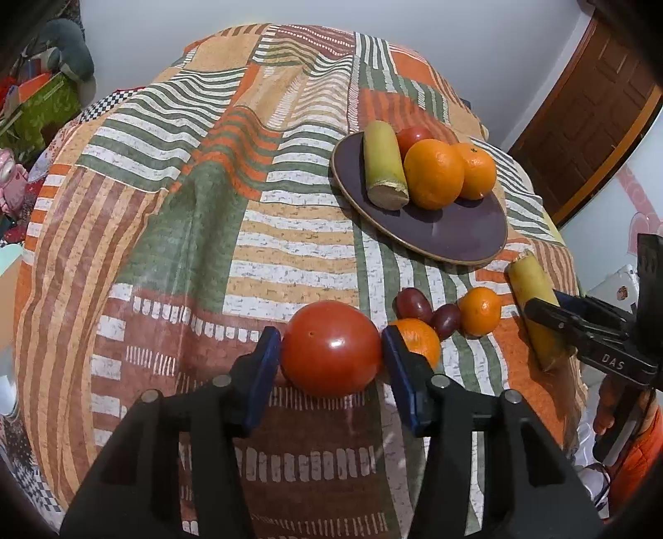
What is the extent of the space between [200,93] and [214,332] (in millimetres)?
337

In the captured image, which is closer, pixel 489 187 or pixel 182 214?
pixel 182 214

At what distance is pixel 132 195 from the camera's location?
16.5 cm

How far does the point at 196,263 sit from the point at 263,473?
114 mm

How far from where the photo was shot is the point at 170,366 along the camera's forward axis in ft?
0.356

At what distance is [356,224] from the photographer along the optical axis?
0.196 metres

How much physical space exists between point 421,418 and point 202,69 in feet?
1.660

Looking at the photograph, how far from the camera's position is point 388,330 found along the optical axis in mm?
112

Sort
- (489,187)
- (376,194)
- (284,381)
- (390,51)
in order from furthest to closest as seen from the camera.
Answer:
(390,51), (489,187), (376,194), (284,381)

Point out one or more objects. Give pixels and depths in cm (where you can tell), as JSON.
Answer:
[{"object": "dark purple plate", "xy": [456, 231], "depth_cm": 21.7}, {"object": "red tomato", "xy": [331, 348], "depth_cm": 10.3}, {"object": "wooden door", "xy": [588, 120]}]

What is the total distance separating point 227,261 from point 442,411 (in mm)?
143

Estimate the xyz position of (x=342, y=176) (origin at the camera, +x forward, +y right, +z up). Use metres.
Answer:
(0.202, 0.008, 0.076)

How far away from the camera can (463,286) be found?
0.597 feet

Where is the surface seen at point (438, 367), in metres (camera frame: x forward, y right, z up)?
(0.142, 0.067, -0.063)

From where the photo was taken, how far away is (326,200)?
20.4cm

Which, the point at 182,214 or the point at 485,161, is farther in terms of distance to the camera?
the point at 485,161

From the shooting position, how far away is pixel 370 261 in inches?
6.91

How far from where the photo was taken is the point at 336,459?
0.335 feet
